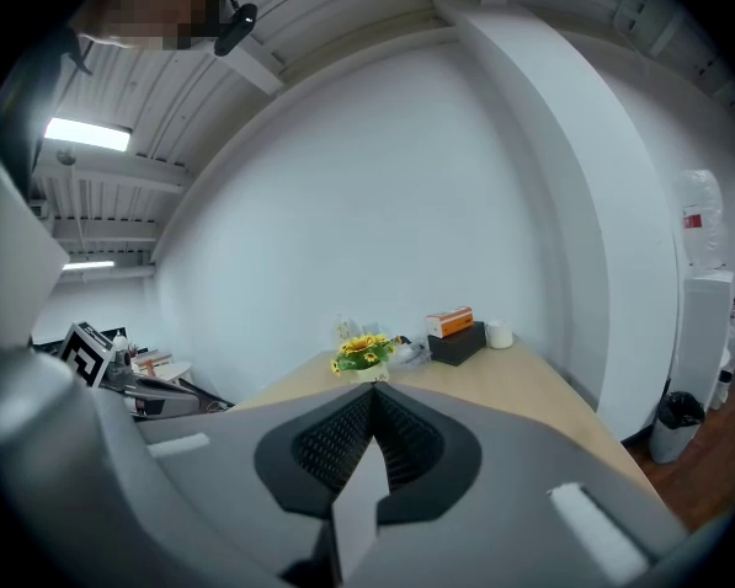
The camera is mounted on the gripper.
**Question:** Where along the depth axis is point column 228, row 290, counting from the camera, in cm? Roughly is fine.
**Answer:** Around 134 centimetres

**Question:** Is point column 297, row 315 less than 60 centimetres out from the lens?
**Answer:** No

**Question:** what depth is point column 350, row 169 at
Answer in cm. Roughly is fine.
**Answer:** Around 89 centimetres

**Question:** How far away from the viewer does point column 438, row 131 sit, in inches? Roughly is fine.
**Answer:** Around 28 inches

